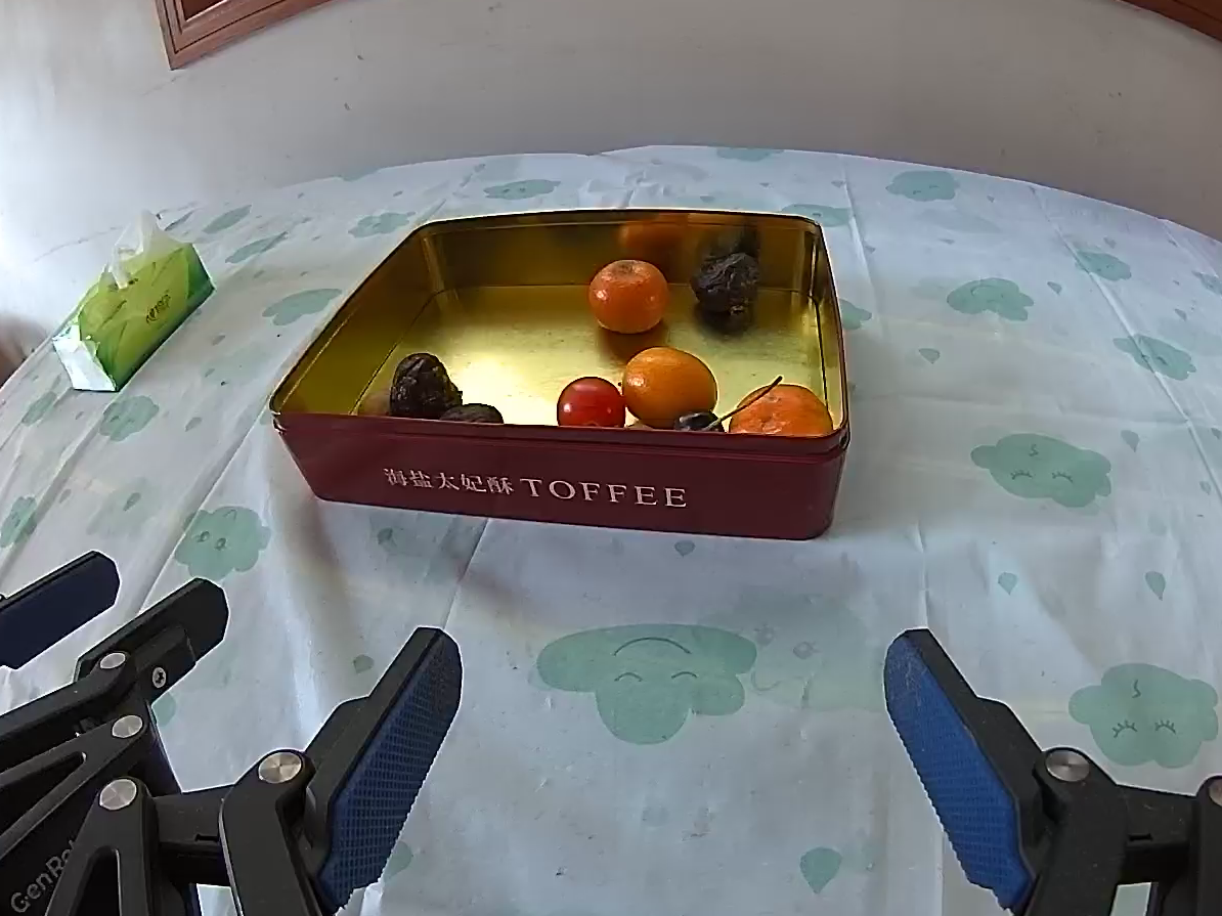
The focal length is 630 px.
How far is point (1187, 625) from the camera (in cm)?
18.9
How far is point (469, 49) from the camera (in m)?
0.583
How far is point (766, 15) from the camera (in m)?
0.519
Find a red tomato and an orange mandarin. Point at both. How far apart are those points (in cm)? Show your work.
Red tomato: at (592, 400), depth ≈ 25.6 cm
Orange mandarin: at (627, 296), depth ≈ 31.5 cm
Gap across the image ≈ 6.1 cm
Depth gap = 31.5 - 25.6 = 5.9 cm
Distance = √(gap across the image² + depth gap²) = √(6.1² + 5.9²) = 8.5 cm
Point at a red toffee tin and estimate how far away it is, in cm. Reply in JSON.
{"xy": [574, 495], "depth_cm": 23.1}
